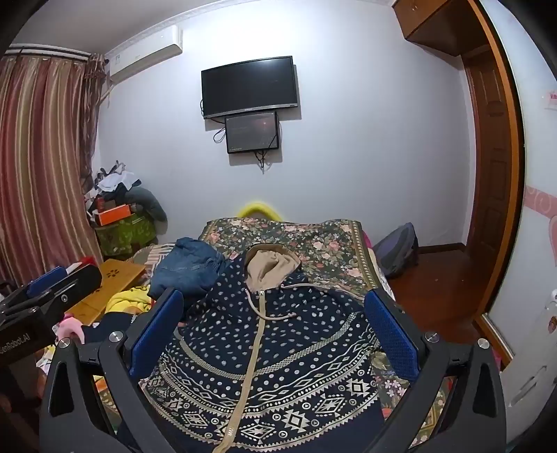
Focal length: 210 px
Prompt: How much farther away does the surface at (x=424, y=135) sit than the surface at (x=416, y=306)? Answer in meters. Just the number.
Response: 0.25

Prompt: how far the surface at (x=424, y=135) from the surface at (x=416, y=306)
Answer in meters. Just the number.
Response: 1.35

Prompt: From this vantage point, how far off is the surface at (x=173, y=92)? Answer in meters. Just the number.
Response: 1.43

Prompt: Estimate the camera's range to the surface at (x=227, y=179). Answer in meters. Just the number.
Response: 1.65

